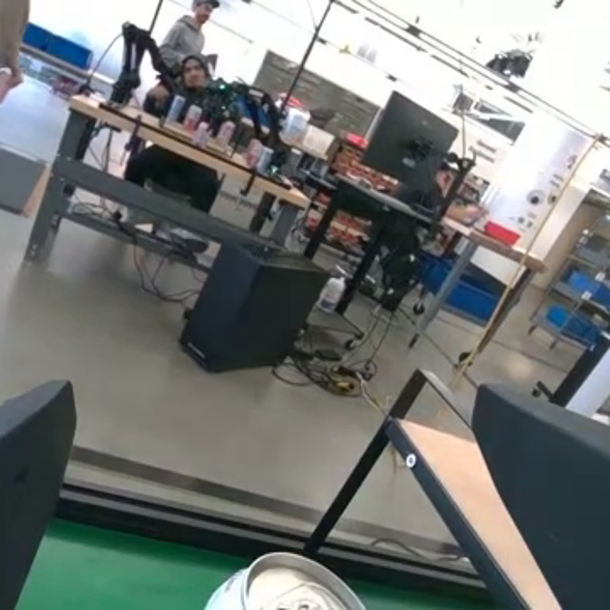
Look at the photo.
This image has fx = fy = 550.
| TCP delta to the canned beverage seen at <283, 583> (centimeters; use signs: + is right and up and forward) | [+2.7, -23.7, +18.1] |
